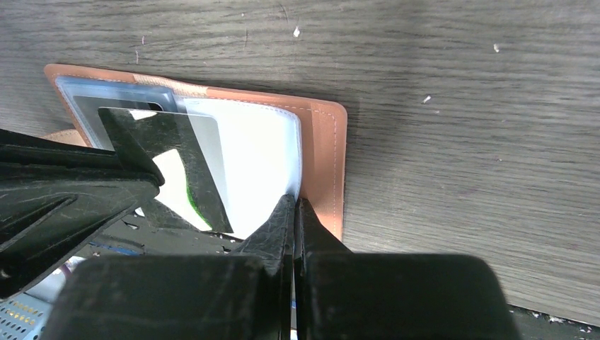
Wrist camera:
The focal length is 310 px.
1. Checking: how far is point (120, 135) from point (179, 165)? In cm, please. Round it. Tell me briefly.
Straight line: 4cm.
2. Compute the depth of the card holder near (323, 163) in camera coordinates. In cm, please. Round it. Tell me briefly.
About 13cm from the camera.
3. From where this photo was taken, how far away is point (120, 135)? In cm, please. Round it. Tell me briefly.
Roughly 16cm.
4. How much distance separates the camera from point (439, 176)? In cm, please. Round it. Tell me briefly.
I'd estimate 12cm.
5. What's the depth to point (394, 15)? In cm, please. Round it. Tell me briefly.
The depth is 9cm.
